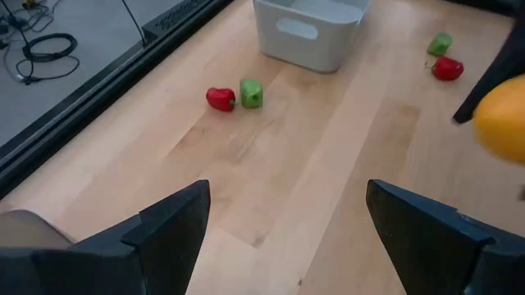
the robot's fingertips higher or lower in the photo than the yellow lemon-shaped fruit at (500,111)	Lower
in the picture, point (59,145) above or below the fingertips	Above
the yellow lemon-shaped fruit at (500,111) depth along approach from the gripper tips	4.0 cm
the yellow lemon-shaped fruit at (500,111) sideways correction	Right by 11.3 cm
